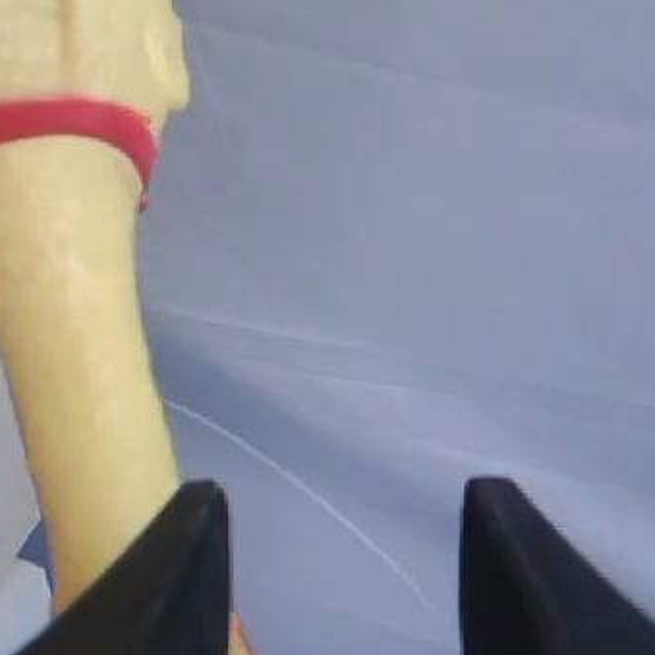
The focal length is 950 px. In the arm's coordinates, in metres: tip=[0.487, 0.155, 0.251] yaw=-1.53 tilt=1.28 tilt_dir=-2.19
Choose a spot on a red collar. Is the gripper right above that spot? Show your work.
Red collar: pixel (24, 103)
Spot straight below the gripper: left of the picture
Offset right in the picture ≈ 0.062 m
Offset up in the picture ≈ -0.014 m
Picture right, in the arm's axes = (cos(yaw), sin(yaw)) = (cos(-1.53), sin(-1.53)) = (0.041, -0.999)
Picture up, in the arm's axes = (-sin(yaw), cos(yaw)) = (0.999, 0.041)
Move = offset right × picture right + offset up × picture up = 0.062 × (0.041, -0.999) + (-0.014) × (0.999, 0.041) = (-0.011, -0.063) m
Target = tip + move = (0.487, 0.155) + (-0.011, -0.063) = (0.476, 0.092) m
Length of the move = √((-0.011)² + (-0.063)²) = 0.064 m
Lined up (within 0.02 m)? 0.064 ≥ 0.02, so no
